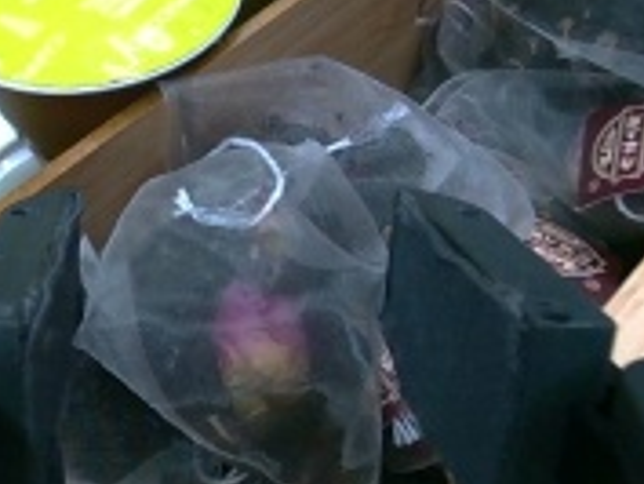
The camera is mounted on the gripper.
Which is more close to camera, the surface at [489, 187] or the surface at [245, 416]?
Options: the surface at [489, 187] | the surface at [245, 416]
the surface at [245, 416]
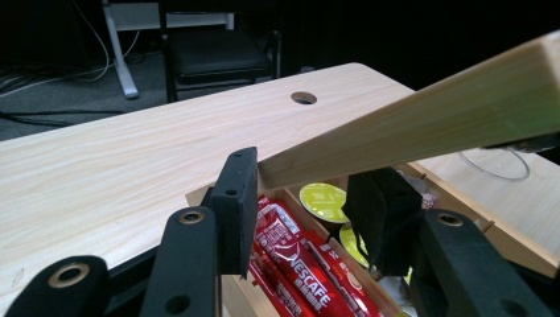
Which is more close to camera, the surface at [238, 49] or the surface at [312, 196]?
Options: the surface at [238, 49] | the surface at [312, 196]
the surface at [312, 196]
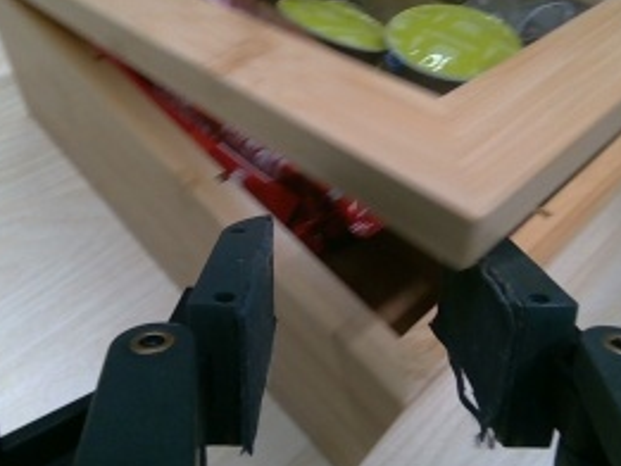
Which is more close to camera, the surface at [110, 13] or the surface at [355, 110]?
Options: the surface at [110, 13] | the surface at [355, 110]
the surface at [355, 110]
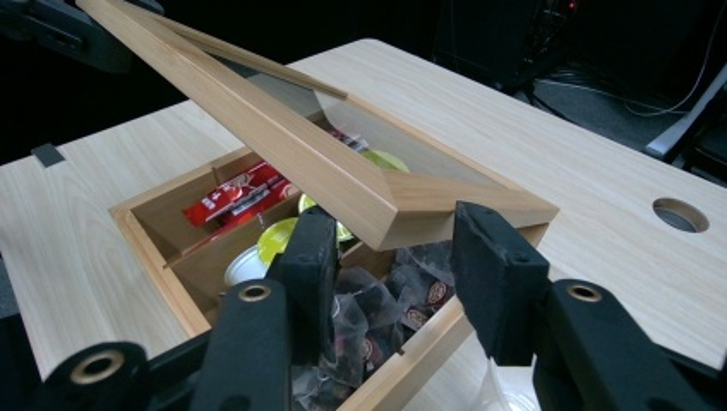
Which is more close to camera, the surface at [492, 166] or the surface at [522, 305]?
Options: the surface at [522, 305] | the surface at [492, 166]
the surface at [522, 305]
